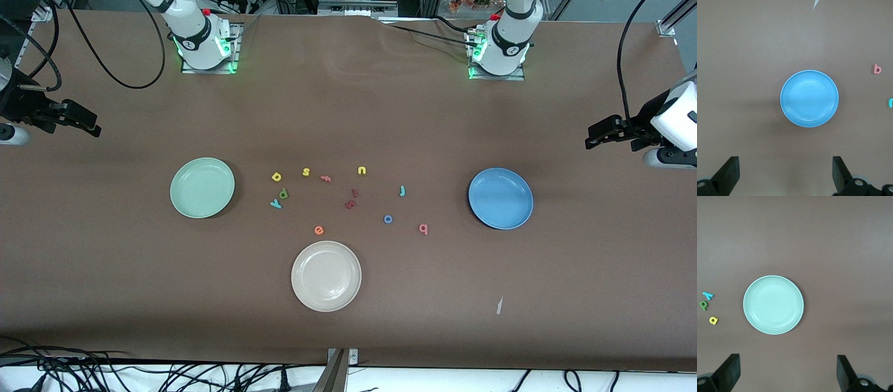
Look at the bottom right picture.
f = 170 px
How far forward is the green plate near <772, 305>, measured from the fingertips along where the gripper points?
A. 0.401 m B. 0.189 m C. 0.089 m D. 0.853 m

A

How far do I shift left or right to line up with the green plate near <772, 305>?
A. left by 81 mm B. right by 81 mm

A

